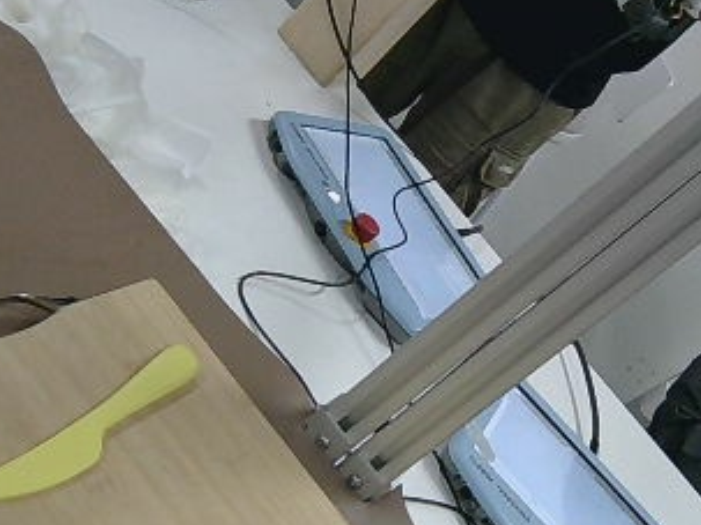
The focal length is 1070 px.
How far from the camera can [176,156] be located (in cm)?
95.5

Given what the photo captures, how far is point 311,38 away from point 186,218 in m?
0.45

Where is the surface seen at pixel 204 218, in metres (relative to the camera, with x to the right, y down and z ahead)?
(-0.130, -0.039, 0.975)

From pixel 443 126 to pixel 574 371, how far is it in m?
0.53

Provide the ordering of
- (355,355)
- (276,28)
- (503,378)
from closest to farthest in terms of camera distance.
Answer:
(503,378) < (355,355) < (276,28)

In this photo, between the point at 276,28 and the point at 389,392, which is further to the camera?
the point at 276,28

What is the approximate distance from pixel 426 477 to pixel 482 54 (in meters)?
0.87

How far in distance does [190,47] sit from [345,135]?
0.634ft

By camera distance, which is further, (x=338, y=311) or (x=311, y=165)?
(x=311, y=165)

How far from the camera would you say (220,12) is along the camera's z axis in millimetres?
1267

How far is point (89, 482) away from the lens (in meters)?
0.53

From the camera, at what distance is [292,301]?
98.1 centimetres

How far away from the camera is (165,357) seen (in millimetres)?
617

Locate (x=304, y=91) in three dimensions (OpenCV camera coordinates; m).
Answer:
(-0.054, -0.204, 1.292)

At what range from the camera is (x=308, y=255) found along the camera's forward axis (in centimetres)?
105.2

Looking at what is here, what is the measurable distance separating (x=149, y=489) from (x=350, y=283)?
1.729 ft

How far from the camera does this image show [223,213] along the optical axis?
99.8 centimetres

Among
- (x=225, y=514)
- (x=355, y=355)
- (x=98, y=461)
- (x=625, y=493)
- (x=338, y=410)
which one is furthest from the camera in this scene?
(x=625, y=493)

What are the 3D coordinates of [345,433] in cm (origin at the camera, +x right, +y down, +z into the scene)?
(-0.3, 10.8, 67.6)

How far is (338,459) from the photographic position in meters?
0.68

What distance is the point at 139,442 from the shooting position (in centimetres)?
57.1

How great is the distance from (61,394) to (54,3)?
1.541 ft

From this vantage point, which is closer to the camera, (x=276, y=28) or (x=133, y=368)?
(x=133, y=368)
